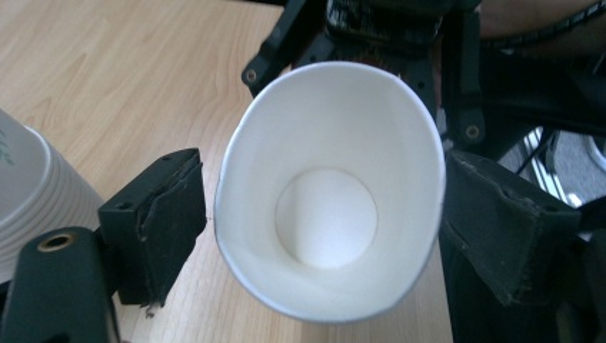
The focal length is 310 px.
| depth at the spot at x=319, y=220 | 13 cm. |
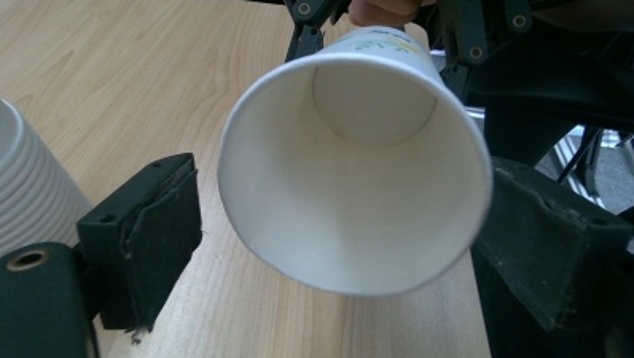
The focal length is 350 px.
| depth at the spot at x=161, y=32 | 39 cm. |
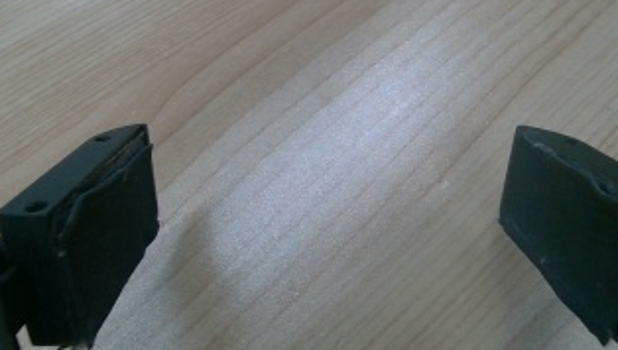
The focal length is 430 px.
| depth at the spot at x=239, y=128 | 13 cm. |
